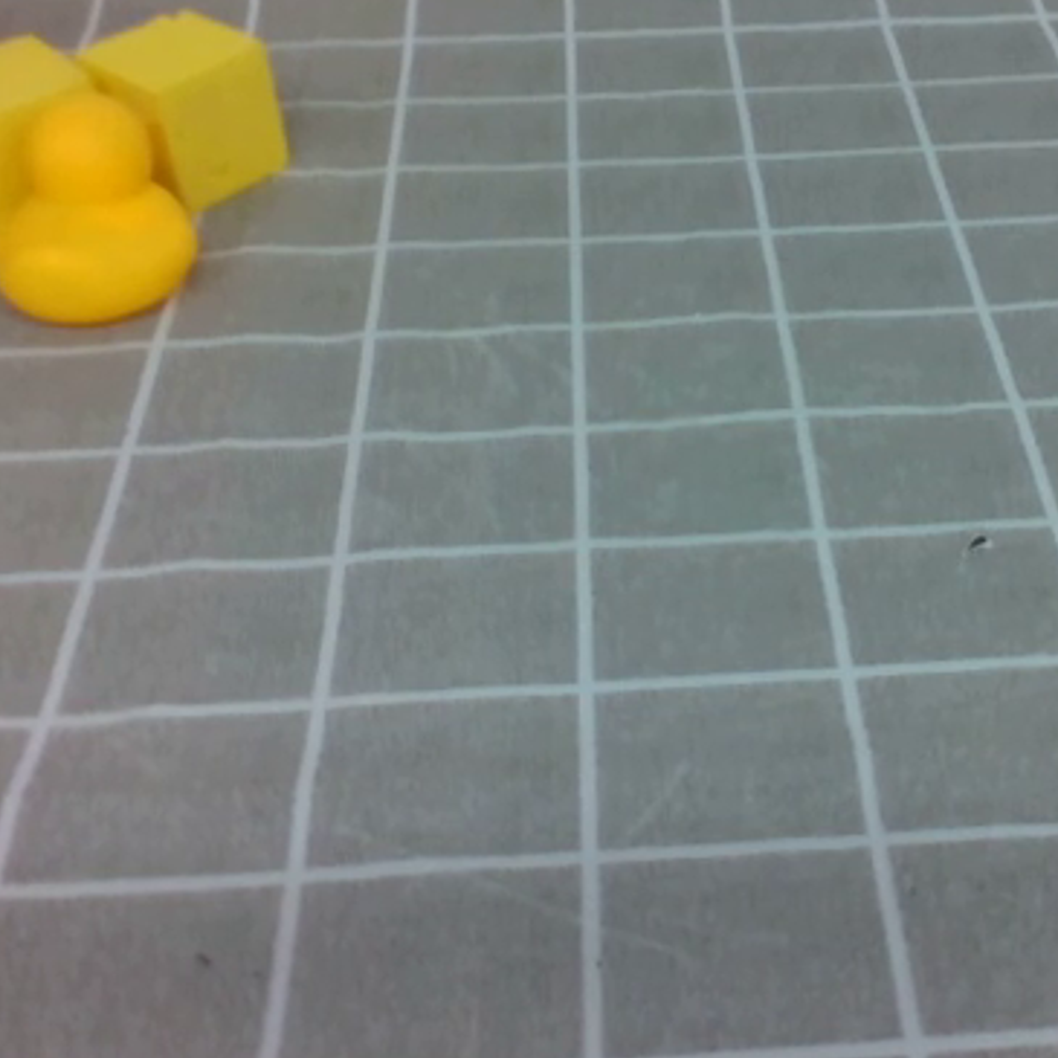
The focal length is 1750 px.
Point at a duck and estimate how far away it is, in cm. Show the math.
Pixel: (97, 247)
Endpoints: (32, 127), (124, 317)
Size in pixels = √((124 − 32)² + (317 − 127)²) = 211 px
Physical size ≈ 4.9 cm
Depth = focal length × physical size / size in pixels = 1750 × 4.9 / 211 = 40.6 cm
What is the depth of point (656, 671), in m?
0.34
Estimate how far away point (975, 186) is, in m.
0.49
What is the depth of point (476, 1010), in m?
0.28
